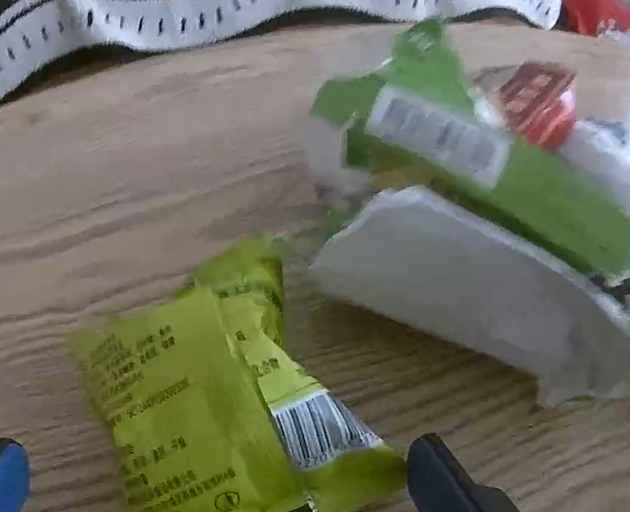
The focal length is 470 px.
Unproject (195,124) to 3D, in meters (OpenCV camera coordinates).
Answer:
(-0.065, -0.076, 0.254)

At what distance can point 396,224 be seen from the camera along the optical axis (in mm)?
117

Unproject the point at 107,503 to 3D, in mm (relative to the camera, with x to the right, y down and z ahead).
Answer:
(-60, 75, 117)

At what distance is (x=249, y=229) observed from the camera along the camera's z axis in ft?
0.647

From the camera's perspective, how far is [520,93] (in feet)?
0.578

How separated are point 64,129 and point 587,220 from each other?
0.926 ft

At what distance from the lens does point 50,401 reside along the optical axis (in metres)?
0.139

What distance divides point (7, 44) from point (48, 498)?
0.739m

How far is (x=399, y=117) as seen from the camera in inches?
5.20

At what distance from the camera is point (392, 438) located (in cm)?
13.8

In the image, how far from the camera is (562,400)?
143 mm

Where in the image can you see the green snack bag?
[212, 417]

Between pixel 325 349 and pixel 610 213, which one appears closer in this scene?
pixel 610 213

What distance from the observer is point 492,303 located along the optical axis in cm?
12.1

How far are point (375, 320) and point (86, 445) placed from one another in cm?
11.0

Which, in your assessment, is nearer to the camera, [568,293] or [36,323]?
[568,293]

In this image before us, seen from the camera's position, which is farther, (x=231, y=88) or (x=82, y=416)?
(x=231, y=88)

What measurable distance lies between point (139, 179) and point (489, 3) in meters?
0.905
